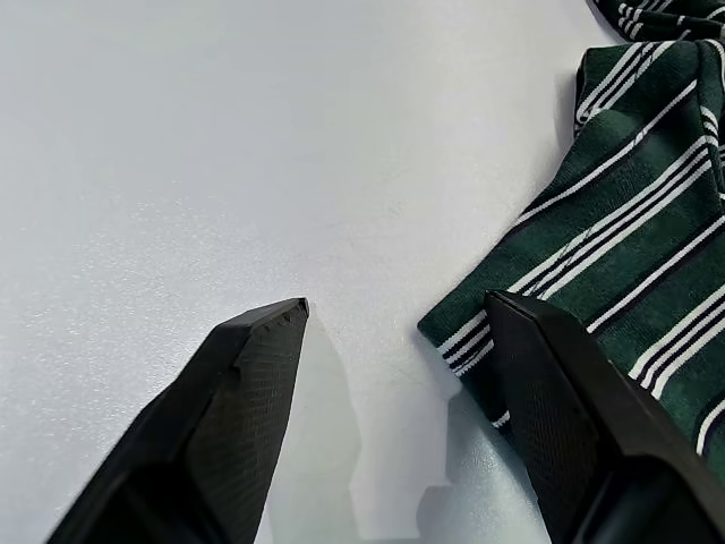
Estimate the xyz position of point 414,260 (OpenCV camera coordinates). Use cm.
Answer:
(1.4, -1.1, 12.3)

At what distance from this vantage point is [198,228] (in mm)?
118

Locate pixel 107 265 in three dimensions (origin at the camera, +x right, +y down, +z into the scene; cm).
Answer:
(-8.6, -0.8, 11.1)

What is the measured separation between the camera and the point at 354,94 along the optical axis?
0.464 feet

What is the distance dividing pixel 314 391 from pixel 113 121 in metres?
0.122

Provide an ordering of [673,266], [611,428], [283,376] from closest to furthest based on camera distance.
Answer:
1. [611,428]
2. [283,376]
3. [673,266]

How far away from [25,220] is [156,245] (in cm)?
4.3

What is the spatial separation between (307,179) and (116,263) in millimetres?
69

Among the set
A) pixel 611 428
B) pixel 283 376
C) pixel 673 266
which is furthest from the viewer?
pixel 673 266

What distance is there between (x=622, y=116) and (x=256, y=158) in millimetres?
145

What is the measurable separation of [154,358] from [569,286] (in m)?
0.134

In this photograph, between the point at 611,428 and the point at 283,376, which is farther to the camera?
the point at 283,376

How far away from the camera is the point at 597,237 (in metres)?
0.119

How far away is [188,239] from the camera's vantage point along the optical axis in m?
0.117

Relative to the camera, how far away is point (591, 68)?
146 mm

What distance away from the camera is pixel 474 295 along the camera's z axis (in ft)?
0.373

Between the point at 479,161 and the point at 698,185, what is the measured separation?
0.260 ft

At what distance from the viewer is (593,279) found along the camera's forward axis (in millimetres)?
115

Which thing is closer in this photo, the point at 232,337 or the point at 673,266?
the point at 232,337

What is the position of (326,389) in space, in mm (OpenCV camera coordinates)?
(-15, 31, 108)

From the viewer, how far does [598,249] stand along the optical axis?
0.386 ft

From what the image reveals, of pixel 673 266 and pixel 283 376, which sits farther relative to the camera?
pixel 673 266

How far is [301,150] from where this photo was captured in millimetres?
131
